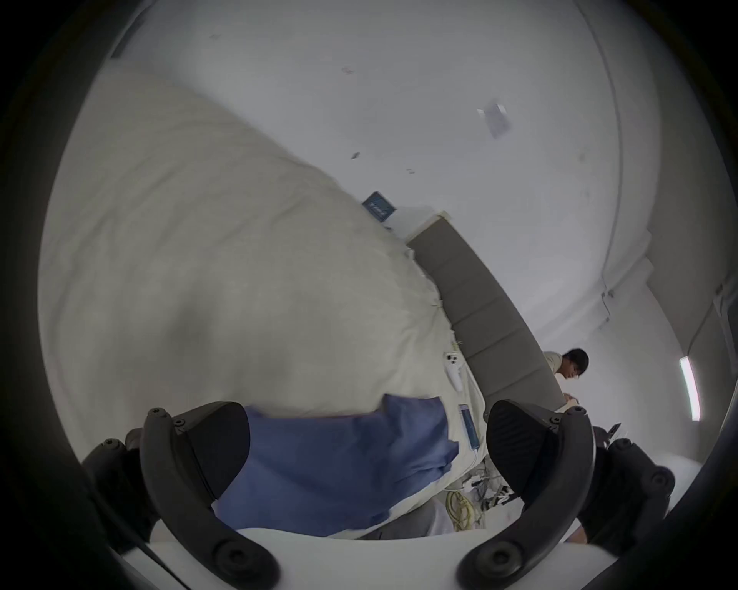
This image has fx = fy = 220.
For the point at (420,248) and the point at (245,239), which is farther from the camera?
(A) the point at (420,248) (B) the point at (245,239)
(A) the point at (420,248)
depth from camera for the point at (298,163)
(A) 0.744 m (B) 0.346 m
(A) 0.744 m
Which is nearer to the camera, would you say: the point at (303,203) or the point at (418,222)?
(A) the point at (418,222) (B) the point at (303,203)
(B) the point at (303,203)
